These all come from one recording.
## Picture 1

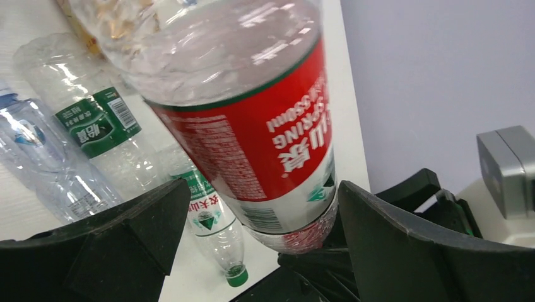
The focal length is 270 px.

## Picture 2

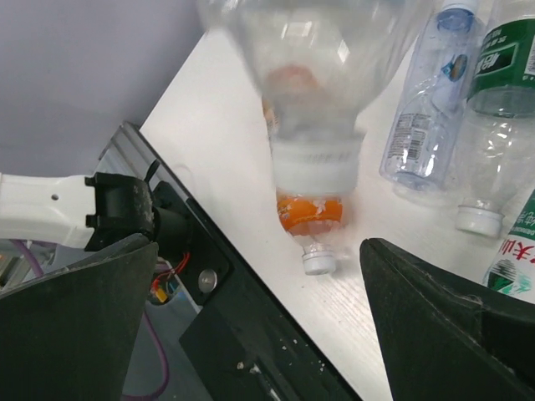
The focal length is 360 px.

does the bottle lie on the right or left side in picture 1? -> left
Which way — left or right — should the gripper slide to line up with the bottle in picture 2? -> right
